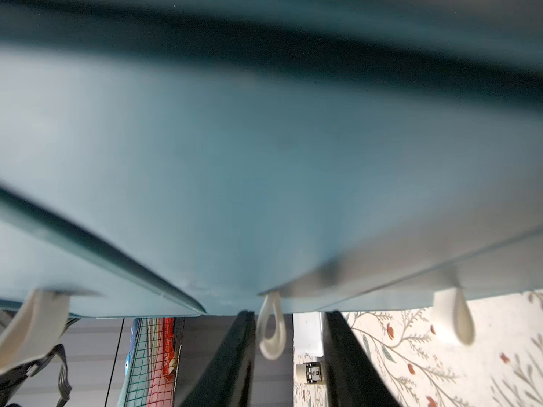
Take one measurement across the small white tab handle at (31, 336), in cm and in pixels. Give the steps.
Real size ≈ 1.6 cm
Endpoints: (10, 322), (50, 350)
Size in the image = √((50 − 10)² + (350 − 322)²) = 49 px
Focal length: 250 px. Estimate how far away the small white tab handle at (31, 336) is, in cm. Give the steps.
Distance from the camera = focal length × real size / size in the image = 250 × 1.6 / 49 = 8.2 cm
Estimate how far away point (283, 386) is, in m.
0.64
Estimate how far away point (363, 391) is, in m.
0.06
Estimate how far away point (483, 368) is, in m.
0.13
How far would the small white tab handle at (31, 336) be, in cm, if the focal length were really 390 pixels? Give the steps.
Distance from the camera = focal length × real size / size in the image = 390 × 1.6 / 49 = 12.7 cm
